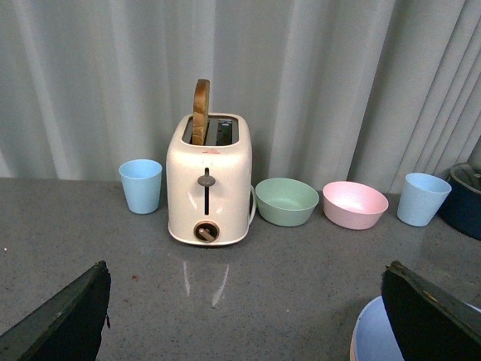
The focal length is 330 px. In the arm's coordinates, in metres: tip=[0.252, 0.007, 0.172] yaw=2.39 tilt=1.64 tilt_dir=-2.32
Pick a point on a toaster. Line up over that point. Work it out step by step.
Toaster: pixel (209, 174)
Going straight down, the gripper lands: below the picture
Offset right in the picture ~ -0.013 m
Offset up in the picture ~ 0.348 m
Picture right, in the arm's axes = (cos(yaw), sin(yaw)) = (cos(2.39), sin(2.39)) = (-0.731, 0.683)
Picture up, in the arm's axes = (-sin(yaw), cos(yaw)) = (-0.683, -0.731)
Move = offset right * picture right + offset up * picture up = -0.013 * (-0.731, 0.683) + 0.348 * (-0.683, -0.731) = (-0.228, -0.263) m
Target = tip + move = (0.252, 0.007) + (-0.228, -0.263) = (0.024, -0.256) m
Distance to move = sqrt((-0.228)**2 + (-0.263)**2) = 0.348 m
Lined up before the move (within 0.02 m)? 0.348 >= 0.02, so no
